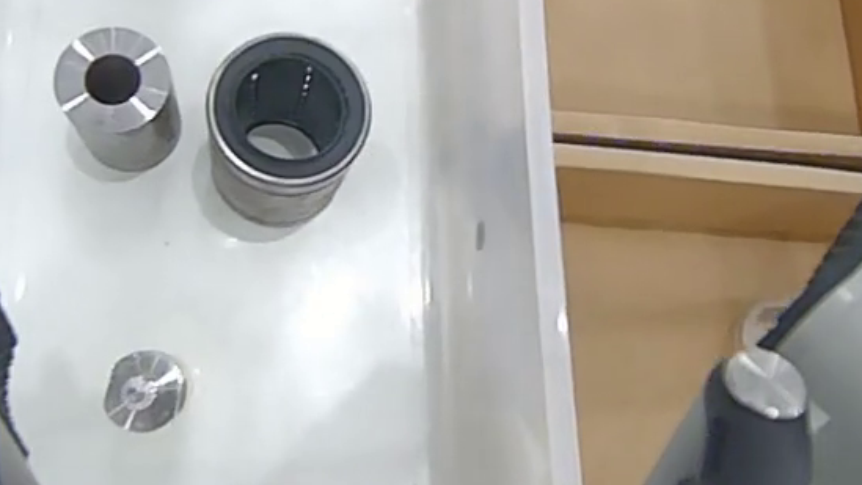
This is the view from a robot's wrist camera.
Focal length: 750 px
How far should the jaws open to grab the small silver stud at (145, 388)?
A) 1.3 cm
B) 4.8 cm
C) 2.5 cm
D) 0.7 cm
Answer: C)
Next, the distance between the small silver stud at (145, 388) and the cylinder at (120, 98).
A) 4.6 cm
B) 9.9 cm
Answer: B)
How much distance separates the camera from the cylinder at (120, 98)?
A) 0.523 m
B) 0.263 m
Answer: B)
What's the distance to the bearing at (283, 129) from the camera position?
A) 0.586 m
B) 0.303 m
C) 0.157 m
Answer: B)
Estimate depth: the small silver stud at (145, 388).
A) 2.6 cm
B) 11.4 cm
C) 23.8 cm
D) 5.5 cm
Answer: C)
